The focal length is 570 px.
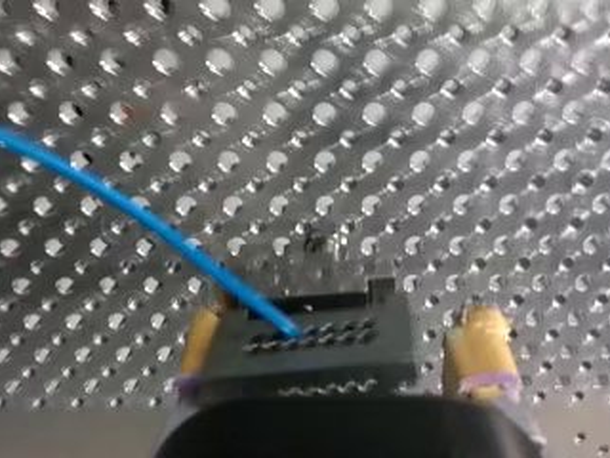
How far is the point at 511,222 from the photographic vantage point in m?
0.258

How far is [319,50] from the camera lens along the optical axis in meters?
0.232

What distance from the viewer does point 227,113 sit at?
9.64 inches

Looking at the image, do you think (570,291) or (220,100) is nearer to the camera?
(220,100)

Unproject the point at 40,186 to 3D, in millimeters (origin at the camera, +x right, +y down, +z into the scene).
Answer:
(-116, -19, 263)

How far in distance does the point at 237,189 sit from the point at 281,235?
0.029m

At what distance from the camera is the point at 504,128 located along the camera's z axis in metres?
0.240

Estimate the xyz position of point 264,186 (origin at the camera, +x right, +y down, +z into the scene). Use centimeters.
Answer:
(-1.8, -1.9, 25.9)

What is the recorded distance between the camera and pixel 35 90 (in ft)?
0.798

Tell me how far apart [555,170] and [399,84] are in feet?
0.260

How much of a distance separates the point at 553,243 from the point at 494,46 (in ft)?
0.313

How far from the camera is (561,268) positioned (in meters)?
0.265

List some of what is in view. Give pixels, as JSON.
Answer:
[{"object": "blue cable", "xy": [111, 197]}, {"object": "black connector", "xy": [319, 348]}]

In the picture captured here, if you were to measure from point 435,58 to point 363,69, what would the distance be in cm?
2.9

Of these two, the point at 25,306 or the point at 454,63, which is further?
the point at 25,306

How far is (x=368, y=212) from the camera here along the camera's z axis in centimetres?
26.1

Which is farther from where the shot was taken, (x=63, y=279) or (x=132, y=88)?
(x=63, y=279)

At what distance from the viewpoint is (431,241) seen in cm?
26.5
